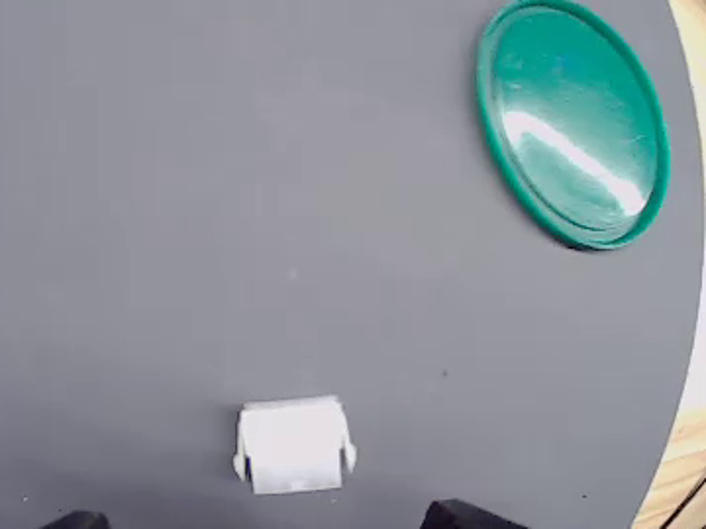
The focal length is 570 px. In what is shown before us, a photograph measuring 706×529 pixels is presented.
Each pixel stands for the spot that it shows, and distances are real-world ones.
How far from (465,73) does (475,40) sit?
0.014 meters

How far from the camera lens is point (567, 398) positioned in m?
0.151

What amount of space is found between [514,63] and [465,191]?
0.149 feet

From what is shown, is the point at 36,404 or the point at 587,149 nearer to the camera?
the point at 36,404

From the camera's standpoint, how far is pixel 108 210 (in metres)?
0.139

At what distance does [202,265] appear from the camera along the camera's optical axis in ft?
0.463

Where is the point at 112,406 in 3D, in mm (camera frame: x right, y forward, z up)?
(-64, 136, -40)

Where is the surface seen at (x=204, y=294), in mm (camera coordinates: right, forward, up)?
(-38, 141, -8)

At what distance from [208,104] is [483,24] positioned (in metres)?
0.090

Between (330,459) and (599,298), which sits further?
(599,298)

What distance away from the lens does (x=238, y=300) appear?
0.142 metres

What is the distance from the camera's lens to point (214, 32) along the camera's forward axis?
0.478ft

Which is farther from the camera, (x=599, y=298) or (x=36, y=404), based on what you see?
(x=599, y=298)

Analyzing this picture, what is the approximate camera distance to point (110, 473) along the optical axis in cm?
13.5

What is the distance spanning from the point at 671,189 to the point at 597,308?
62mm

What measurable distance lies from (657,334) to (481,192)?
92 mm

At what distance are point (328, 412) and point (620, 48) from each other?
16.1 centimetres

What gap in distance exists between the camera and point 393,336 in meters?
0.146

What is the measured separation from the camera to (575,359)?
0.152m

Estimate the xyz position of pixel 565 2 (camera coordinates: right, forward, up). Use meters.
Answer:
(0.082, 0.155, 0.089)

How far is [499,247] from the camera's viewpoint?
0.494 feet
